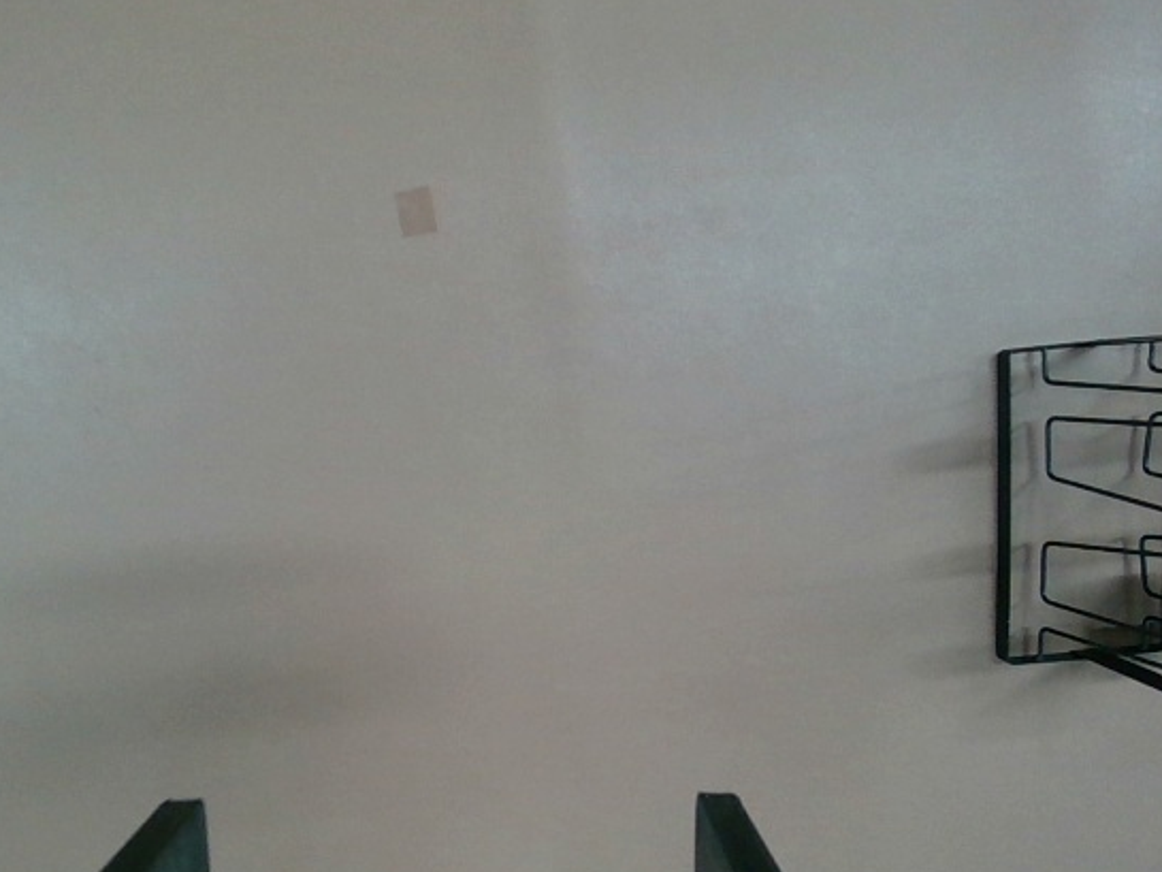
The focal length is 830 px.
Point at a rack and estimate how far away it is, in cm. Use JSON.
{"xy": [1092, 502], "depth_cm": 59.0}
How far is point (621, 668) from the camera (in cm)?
59.6
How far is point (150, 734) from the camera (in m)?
0.592
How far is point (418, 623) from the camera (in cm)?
58.6
